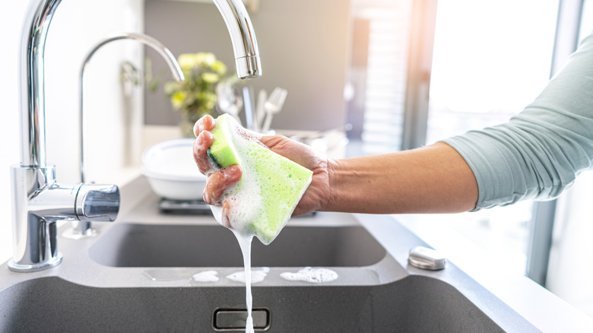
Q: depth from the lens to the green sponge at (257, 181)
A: 21.9 in
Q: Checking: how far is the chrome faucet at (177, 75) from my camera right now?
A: 28.2 in
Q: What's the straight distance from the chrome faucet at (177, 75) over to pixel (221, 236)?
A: 9.8 in
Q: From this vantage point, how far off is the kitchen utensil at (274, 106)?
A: 50.2 in
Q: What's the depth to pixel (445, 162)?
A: 24.5 in
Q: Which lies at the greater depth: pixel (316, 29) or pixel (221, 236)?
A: Pixel (316, 29)
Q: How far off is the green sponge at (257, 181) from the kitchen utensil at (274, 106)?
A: 28.9 in
